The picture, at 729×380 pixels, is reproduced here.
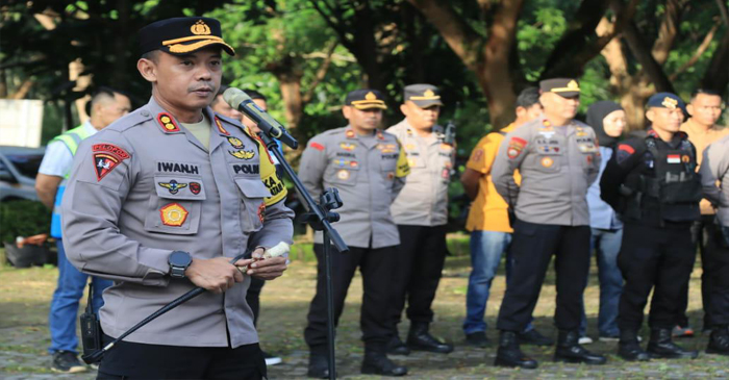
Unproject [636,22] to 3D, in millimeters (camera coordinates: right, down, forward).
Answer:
(5191, -3196, 22109)

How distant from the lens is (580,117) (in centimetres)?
2061

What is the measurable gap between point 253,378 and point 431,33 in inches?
514

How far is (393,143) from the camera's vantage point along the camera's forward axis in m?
8.48

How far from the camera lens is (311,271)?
1639cm

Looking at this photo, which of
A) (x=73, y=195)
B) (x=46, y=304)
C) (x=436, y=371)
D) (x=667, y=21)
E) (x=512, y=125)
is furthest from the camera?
(x=667, y=21)

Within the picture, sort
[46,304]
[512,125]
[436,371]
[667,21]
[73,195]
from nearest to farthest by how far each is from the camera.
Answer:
[73,195] → [436,371] → [512,125] → [46,304] → [667,21]

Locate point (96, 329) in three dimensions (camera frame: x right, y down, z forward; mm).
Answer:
(-854, 444, 3693)

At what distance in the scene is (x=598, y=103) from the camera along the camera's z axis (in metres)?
9.87

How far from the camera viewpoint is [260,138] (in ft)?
13.4

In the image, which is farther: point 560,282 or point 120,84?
point 120,84

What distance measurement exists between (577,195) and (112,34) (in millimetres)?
6355

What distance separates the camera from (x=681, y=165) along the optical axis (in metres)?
8.53

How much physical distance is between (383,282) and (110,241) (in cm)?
478

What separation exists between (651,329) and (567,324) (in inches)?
32.2

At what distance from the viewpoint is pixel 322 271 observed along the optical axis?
796 cm

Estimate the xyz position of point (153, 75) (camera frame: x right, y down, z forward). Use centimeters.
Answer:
(-69, -37, 379)

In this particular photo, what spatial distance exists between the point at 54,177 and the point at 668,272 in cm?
449

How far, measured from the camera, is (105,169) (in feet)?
11.6

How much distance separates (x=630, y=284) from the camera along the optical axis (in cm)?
870

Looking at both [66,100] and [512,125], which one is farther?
[66,100]

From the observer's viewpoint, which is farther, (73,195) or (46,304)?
(46,304)

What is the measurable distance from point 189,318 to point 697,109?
23.0 ft
